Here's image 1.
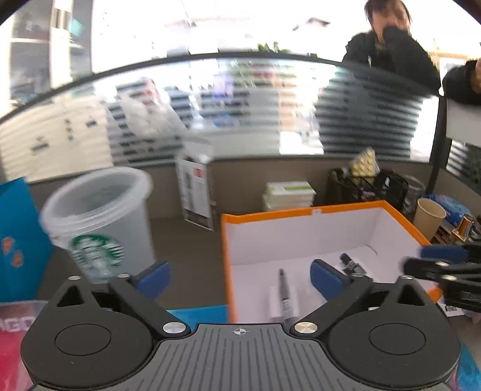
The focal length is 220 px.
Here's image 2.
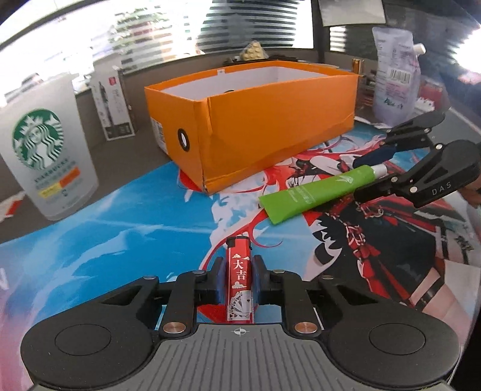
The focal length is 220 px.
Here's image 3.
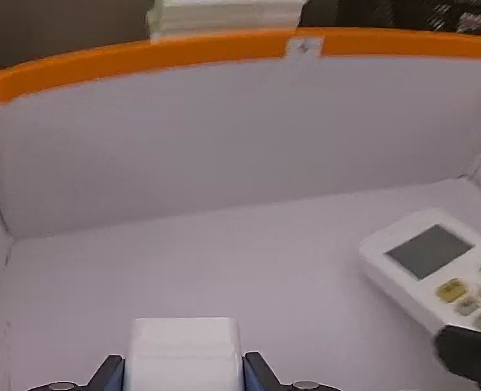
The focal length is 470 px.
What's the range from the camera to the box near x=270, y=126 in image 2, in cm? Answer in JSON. {"estimate_cm": 23.0}
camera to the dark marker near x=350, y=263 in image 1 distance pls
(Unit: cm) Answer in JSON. {"estimate_cm": 32.2}
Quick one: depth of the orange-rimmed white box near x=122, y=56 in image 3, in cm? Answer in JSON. {"estimate_cm": 17.0}
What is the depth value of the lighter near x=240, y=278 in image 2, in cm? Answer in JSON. {"estimate_cm": 12.4}
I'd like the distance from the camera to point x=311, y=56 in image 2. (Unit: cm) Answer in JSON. {"estimate_cm": 63.2}
